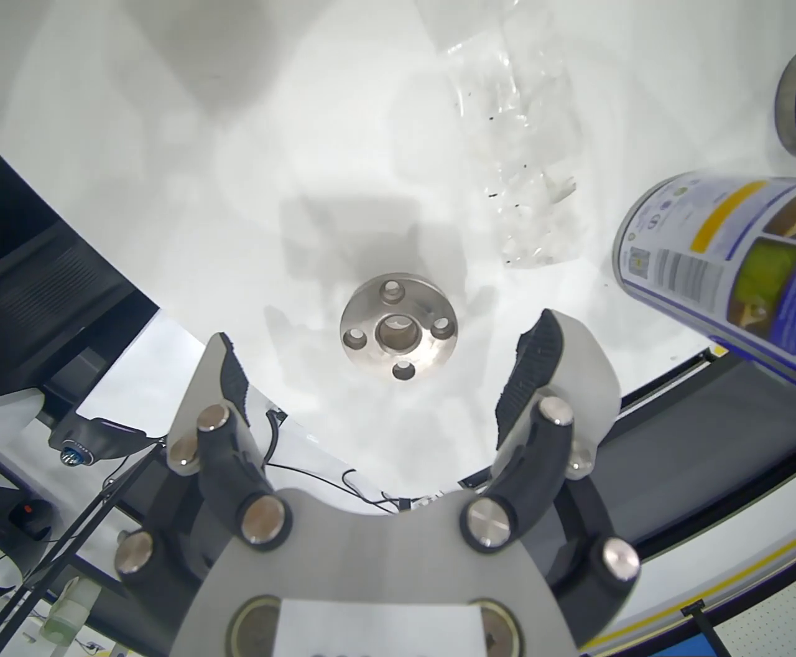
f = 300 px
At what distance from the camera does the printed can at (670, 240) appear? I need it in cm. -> 10.6 centimetres.
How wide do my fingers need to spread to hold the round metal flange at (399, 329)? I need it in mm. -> 54 millimetres.
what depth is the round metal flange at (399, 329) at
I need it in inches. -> 5.8 inches.
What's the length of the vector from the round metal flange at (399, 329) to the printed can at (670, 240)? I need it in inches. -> 4.6 inches.
